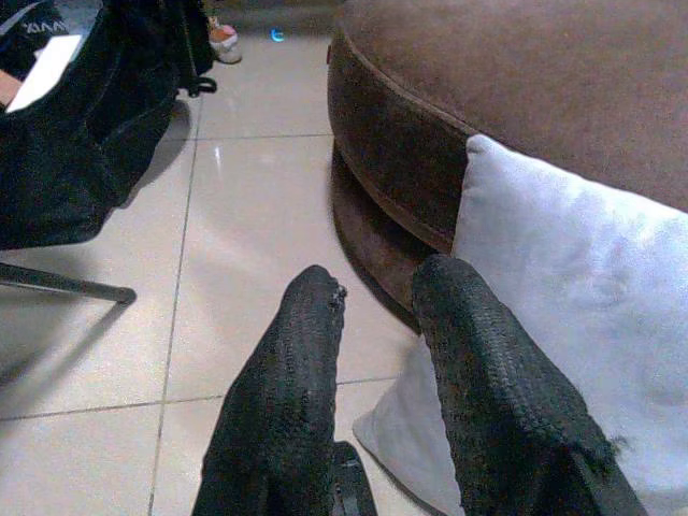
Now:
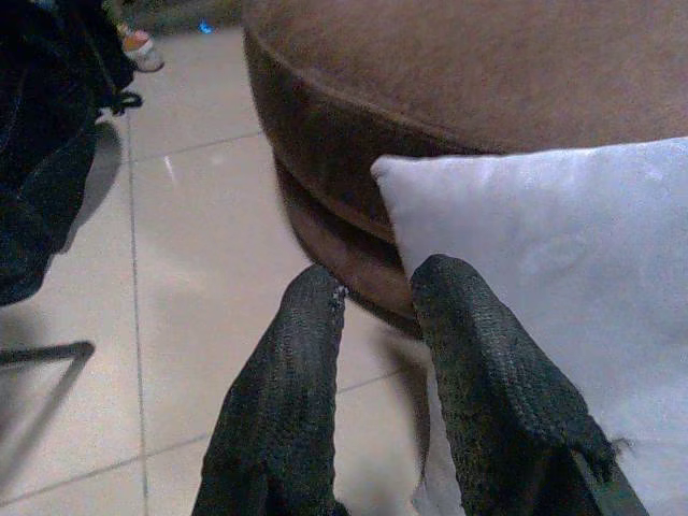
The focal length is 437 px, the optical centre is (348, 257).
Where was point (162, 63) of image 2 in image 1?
[241, 58]
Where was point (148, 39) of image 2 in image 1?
[234, 34]
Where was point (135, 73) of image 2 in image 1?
[215, 63]
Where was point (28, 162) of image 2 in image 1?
[113, 120]
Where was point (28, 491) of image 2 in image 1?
[57, 411]
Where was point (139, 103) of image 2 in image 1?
[213, 89]
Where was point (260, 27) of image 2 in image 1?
[353, 33]
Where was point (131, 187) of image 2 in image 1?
[193, 161]
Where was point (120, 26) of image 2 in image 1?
[212, 18]
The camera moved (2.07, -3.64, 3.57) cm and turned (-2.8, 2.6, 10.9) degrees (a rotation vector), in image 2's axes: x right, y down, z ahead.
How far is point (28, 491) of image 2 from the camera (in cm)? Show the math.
Same point in image 1: (57, 411)
Lens distortion: small
With the camera's turn undone = (57, 411) rotated by (2.8, -2.6, -10.9) degrees = (67, 446)
Disparity in y = 446 − 491 = -45 px
Pixels from centre = 446 − 257 = 189 px
Depth = (focal length × move down − pixels from centre × move ahead) ÷ disparity = (437 × (-3.64) − 189 × 3.57) ÷ (-45) = (-1590.68 − 674.73) ÷ (-45) = -2265.41 ÷ (-45) = 50.3 cm
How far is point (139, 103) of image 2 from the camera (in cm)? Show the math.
Same point in image 1: (213, 89)
Lens distortion: small
With the camera's turn undone = (213, 89) rotated by (2.8, -2.6, -10.9) degrees = (156, 93)
Disparity in x = 156 − 139 = 17 px
Pixels from centre = 156 − 348 = -192 px
Depth = (focal length × move right − pixels from centre × move ahead) ÷ disparity = (437 × 2.07 − (-192) × 3.57) ÷ 17 = (904.59 − (-685.44)) ÷ 17 = 1590.03 ÷ 17 = 93.5 cm
